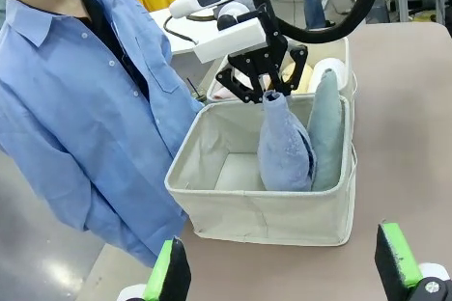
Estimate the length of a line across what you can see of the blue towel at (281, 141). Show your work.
True size ~ 7.3 cm
Endpoints: (260, 141), (309, 141)
Size in the image = 309 - 260 = 49 px
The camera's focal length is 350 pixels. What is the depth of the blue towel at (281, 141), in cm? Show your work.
Depth = focal length * true size / size in the image = 350 * 7.3 / 49 = 52.1 cm
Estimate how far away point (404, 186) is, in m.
0.578
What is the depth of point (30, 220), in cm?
219.2
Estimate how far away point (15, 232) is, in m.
2.142
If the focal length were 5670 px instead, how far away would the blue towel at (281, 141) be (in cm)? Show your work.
Depth = focal length * true size / size in the image = 5670 * 7.3 / 49 = 844.7 cm
